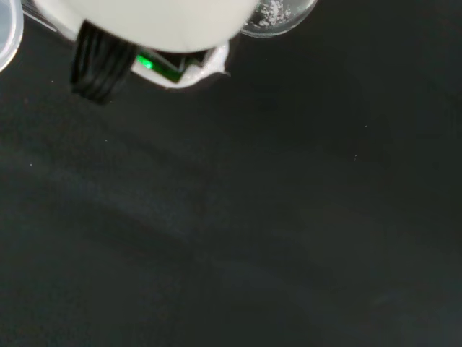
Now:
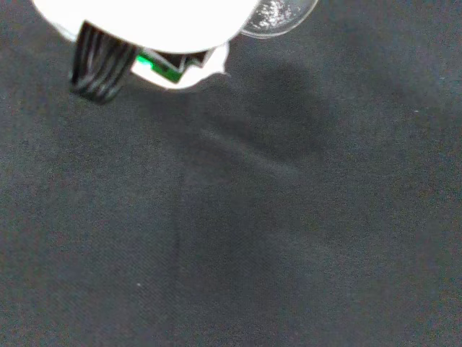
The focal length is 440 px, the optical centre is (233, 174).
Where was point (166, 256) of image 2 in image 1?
[188, 254]
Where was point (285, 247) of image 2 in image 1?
[231, 264]
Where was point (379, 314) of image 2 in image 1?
[258, 299]
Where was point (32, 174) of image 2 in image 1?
[145, 206]
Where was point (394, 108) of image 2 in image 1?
[284, 220]
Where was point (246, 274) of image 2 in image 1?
[215, 270]
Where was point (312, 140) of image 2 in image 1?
[250, 224]
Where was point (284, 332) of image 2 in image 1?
[224, 296]
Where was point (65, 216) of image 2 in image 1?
[155, 227]
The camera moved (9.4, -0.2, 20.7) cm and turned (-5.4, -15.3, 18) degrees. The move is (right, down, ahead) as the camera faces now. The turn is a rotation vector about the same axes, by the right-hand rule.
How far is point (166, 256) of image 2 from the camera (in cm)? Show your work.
Match in image 1: (188, 254)
Lens distortion: small
Without the rotation = (188, 254) rotated by (5.4, 15.3, -18) degrees = (325, 205)
Parallax in x = 325 − 166 = 159 px
Pixels from centre = 325 − 233 = 92 px
Depth = (focal length × move right − pixels from centre × move ahead) / parallax = (440 × 9.4 − 92 × 20.7) / 159 = (4136 − 1904.4) / 159 = 2231.6 / 159 = 14.0 cm
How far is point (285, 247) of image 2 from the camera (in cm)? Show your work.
Match in image 1: (231, 264)
Lens distortion: small
Without the rotation = (231, 264) rotated by (5.4, 15.3, -18) degrees = (371, 202)
Parallax in x = 371 − 285 = 86 px
Pixels from centre = 371 − 233 = 138 px
Depth = (focal length × move right − pixels from centre × move ahead) / parallax = (440 × 9.4 − 138 × 20.7) / 86 = (4136 − 2856.6) / 86 = 1279.4 / 86 = 14.9 cm
